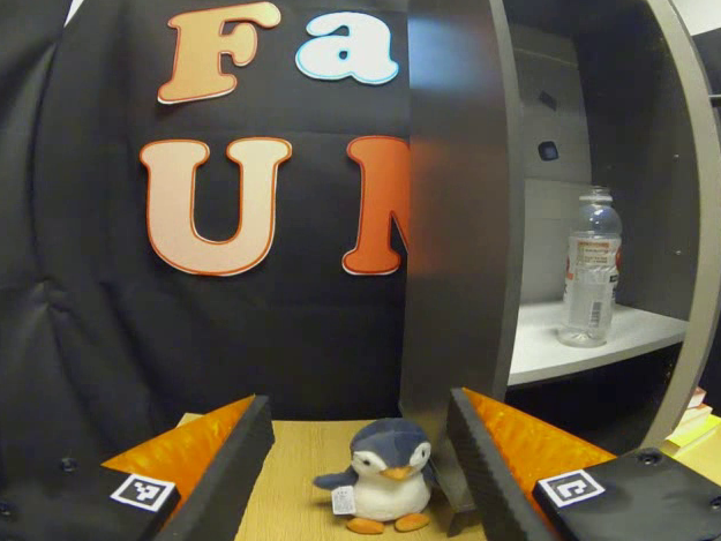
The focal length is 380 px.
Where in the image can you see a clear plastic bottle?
(588, 272)

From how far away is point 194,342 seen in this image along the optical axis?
0.698m

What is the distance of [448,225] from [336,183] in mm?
317

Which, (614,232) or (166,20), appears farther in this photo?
(166,20)

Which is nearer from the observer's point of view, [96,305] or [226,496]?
[226,496]

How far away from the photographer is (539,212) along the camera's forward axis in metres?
0.566

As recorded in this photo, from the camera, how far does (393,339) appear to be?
706mm

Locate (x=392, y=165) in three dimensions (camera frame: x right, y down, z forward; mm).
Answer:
(61, -220, 655)

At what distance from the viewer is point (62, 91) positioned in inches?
21.30

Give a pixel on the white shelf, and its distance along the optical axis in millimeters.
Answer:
(610, 344), 346 millimeters

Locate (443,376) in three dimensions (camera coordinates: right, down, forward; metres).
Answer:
(0.097, 0.143, 0.412)

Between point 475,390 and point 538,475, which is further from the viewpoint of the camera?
point 475,390

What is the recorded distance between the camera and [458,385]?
1.190 ft

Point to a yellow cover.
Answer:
(695, 428)

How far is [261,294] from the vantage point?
26.86 inches

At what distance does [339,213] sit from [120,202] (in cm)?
46.4

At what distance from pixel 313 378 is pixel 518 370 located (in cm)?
49.7

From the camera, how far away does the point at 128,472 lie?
78mm

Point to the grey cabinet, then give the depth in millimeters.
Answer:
(455, 194), 382 millimeters

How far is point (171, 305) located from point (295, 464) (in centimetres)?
42.8

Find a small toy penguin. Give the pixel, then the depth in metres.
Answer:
(380, 490), 0.396 metres

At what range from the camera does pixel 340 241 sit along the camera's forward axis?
67.5 centimetres
